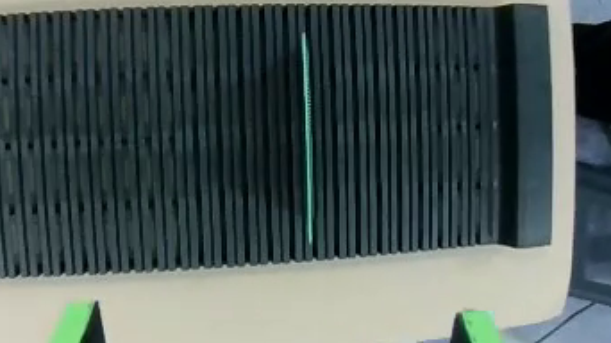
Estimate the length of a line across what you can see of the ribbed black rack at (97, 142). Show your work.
Physical size ≈ 17.5 cm
Edges: (201, 8), (216, 266)
Size in pixels = sqrt((216 - 201)^2 + (266 - 8)^2) = 258 px
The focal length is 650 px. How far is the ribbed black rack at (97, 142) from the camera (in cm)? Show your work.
Depth = focal length * physical size / size in pixels = 650 * 17.5 / 258 = 44.1 cm
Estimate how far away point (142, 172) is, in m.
0.42
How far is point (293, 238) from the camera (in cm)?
44.1
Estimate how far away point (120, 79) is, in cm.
41.8
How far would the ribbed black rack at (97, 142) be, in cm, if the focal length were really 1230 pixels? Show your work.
Depth = focal length * physical size / size in pixels = 1230 * 17.5 / 258 = 83.4 cm
